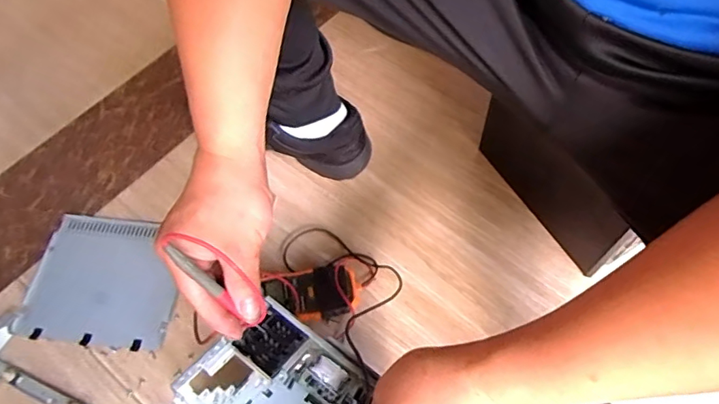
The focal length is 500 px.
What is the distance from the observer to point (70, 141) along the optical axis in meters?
0.75

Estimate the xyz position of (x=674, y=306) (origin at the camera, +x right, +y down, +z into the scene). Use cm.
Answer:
(13.3, 4.4, 19.7)

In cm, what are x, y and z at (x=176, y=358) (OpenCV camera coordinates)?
(-20.7, 18.1, 58.6)

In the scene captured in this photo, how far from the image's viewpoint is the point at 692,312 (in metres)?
0.19

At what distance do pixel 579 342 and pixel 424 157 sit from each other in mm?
498

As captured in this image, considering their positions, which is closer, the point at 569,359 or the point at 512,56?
the point at 569,359

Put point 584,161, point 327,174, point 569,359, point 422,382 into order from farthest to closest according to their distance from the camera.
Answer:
point 327,174 > point 584,161 > point 422,382 > point 569,359

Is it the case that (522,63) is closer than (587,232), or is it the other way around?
(522,63)

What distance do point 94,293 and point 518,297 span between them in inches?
20.16

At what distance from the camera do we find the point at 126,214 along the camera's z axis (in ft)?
2.25

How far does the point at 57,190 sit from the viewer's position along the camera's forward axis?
2.323 feet

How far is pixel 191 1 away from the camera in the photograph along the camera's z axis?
12.75 inches

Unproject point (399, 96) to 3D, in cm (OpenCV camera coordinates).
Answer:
(6.3, -15.7, 75.4)

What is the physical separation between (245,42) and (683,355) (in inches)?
11.93

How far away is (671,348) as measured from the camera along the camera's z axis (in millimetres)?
200

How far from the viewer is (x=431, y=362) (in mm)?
277

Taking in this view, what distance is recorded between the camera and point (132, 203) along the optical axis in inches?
27.29

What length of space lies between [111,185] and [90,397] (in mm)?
278

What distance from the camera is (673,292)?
7.82 inches

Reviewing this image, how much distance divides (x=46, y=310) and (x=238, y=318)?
37.0cm

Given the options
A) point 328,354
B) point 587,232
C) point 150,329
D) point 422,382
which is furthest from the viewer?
point 150,329

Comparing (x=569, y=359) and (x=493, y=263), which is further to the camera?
(x=493, y=263)

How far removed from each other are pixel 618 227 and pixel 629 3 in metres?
0.30
